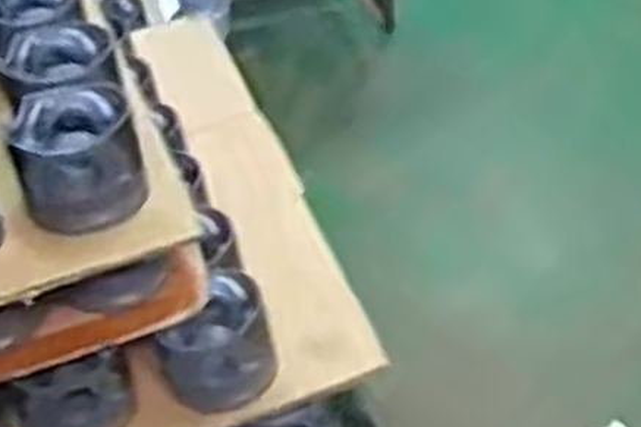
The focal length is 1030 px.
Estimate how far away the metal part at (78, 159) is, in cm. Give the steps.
Edges: (57, 86), (96, 231)
Actual size ≈ 11.1 cm
Apparent size = √((96 - 57)² + (231 - 86)²) = 150 px
Distance from the camera = focal length · actual size / apparent size = 1030 · 11.1 / 150 = 76.2 cm
